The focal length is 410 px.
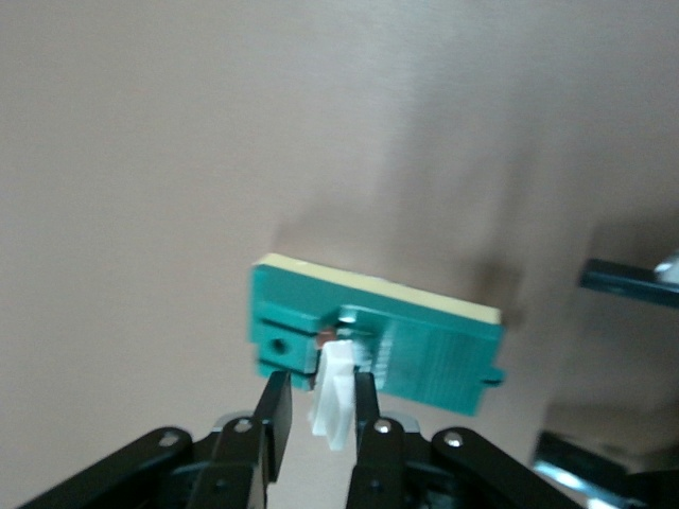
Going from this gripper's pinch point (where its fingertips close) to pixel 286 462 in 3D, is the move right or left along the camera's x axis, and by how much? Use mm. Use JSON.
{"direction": "left", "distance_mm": 25}

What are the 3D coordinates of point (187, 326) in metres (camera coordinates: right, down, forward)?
(-0.097, 0.044, 0.255)

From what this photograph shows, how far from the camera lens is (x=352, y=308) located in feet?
0.589

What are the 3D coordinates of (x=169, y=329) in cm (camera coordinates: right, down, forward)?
(-11.0, 4.7, 26.0)

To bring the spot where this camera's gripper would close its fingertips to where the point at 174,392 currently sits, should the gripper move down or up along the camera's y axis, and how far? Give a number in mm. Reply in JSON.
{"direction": "down", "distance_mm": 33}

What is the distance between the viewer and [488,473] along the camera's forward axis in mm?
96

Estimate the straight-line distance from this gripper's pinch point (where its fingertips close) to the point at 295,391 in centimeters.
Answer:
8.7

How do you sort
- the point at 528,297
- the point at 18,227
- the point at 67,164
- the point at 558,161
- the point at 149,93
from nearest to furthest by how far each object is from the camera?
the point at 558,161
the point at 528,297
the point at 149,93
the point at 67,164
the point at 18,227

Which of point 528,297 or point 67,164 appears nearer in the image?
point 528,297

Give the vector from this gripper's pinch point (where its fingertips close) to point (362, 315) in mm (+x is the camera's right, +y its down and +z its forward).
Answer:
(20, -34, 16)

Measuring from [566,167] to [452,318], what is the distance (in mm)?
77

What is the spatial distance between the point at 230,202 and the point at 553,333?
171mm

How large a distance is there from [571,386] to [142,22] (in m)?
0.273

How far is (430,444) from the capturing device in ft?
0.376

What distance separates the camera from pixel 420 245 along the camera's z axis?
0.193m

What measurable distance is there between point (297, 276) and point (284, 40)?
0.352 feet

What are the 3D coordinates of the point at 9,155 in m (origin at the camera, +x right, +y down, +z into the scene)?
(-0.211, -0.064, 0.257)

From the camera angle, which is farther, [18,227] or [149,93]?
[18,227]

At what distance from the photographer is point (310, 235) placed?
20.9 cm

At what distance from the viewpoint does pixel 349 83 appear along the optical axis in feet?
0.591

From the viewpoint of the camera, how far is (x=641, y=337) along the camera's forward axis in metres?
0.176

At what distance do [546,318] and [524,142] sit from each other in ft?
0.261

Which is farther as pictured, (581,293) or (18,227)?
(18,227)

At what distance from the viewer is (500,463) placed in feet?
0.326

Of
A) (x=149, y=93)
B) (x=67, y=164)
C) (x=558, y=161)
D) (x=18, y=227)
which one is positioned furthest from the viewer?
(x=18, y=227)

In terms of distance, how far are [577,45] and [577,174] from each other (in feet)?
0.157

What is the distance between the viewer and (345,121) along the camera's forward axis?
0.610ft
